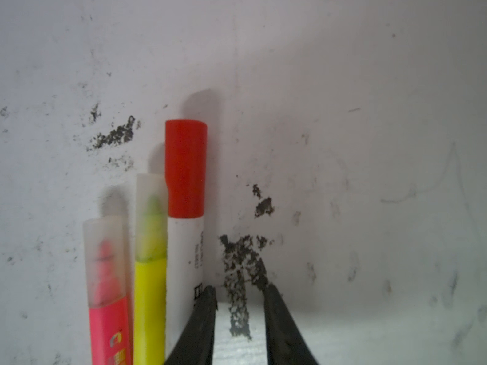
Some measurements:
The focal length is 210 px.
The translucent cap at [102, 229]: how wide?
1.8 centimeters

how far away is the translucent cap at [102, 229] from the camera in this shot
9.8 centimeters

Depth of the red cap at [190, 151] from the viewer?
8.5 centimeters

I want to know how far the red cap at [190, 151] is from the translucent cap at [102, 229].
5.7 centimeters

